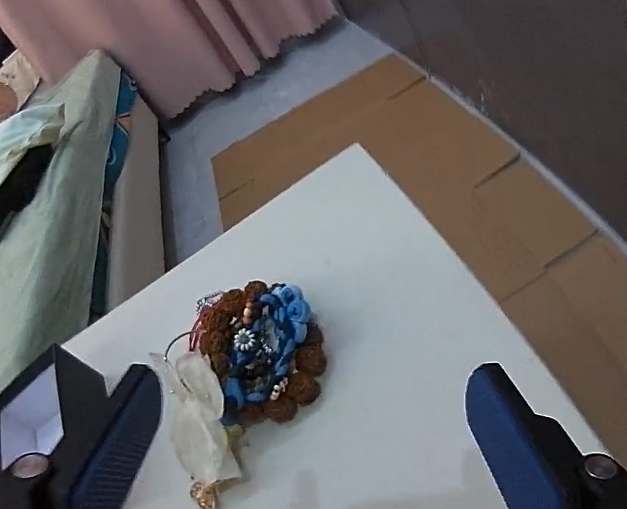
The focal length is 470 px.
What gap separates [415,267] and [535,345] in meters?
0.465

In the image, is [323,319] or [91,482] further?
[323,319]

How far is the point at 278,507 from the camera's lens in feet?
0.776

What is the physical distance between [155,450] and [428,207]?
74.3 cm

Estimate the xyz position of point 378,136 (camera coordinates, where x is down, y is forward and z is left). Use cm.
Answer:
(-29.3, 113.3, -16.2)

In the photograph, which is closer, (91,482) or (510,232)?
(91,482)

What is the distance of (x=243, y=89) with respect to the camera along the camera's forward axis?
1.696 meters

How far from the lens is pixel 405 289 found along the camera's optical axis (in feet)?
0.936

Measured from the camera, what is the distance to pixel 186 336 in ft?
1.164

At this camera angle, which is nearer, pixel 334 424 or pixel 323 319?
pixel 334 424

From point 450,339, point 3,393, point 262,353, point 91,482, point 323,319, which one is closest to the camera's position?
point 91,482

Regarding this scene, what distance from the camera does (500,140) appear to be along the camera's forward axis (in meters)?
0.937

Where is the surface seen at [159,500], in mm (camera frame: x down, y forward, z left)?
(165, 271, 102)

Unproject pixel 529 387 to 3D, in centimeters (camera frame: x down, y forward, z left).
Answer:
(6.7, 21.0, -10.8)

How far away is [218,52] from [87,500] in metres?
1.706

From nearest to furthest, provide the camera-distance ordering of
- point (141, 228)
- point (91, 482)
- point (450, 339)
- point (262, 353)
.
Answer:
point (91, 482) < point (450, 339) < point (262, 353) < point (141, 228)

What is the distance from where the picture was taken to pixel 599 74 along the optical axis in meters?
0.506

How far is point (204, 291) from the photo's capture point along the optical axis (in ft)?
1.233

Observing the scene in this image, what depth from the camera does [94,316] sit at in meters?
0.718

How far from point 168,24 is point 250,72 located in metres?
0.352

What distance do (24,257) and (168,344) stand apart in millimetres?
437

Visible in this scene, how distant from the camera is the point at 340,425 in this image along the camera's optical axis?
253 millimetres

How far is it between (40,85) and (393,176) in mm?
1412
